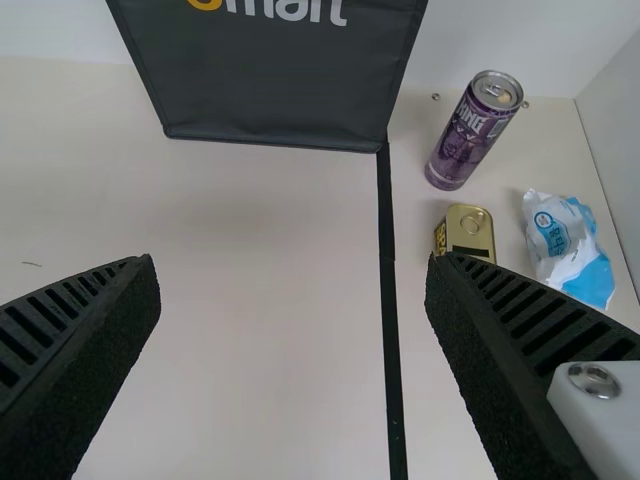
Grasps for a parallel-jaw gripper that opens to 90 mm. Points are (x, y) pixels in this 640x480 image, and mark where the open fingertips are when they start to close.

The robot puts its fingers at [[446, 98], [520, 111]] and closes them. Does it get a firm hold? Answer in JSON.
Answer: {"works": true}

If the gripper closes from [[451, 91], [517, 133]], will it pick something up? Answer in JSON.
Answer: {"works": true}

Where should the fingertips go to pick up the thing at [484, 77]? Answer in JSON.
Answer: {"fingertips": [[452, 94], [517, 128]]}

